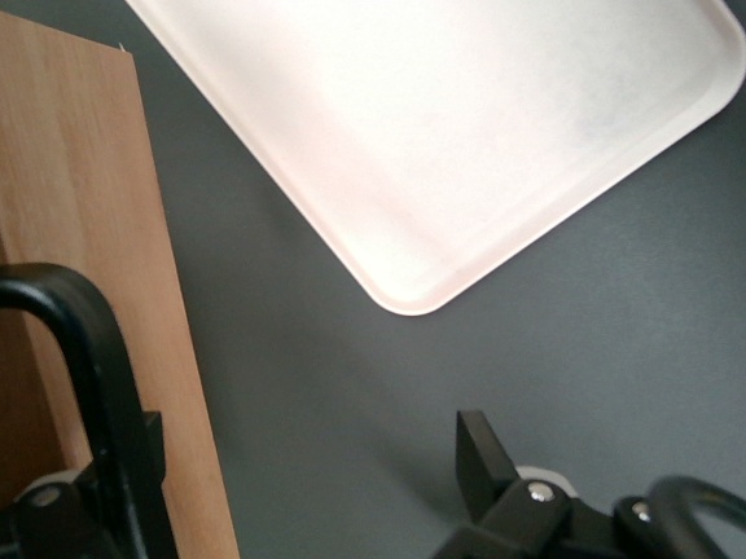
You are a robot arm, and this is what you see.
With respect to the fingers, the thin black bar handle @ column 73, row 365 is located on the left.
